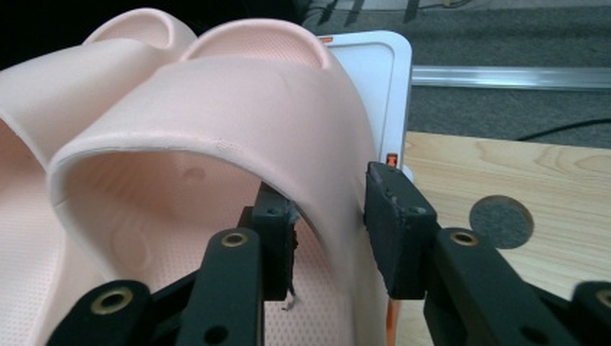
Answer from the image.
<question>Depth check: is the point at (486,67) in front of the point at (592,116) from the camera's point of view? (Y/N)</question>
<answer>N</answer>
<question>Depth check: is the point at (525,87) in front of the point at (414,173) from the camera's point of view? (Y/N)</question>
<answer>N</answer>
<question>Depth check: is the point at (314,29) in front of the point at (536,189) from the camera's point of view? (Y/N)</question>
<answer>N</answer>
<question>Estimate the true distance between the point at (536,189) and the point at (314,29). I need it in centimetres. Digits only.</question>
<answer>140.7</answer>
<question>I need to know if the point at (355,227) is closer than 4.1cm to the camera. (Y/N)</question>
<answer>N</answer>
<question>Distance, the point at (486,67) to the point at (525,87) (centimetres)? Digits only.</question>
<answer>14.8</answer>
<question>The point at (414,173) is how far from the point at (355,227) (centimetres)? Digits only.</question>
<answer>24.6</answer>
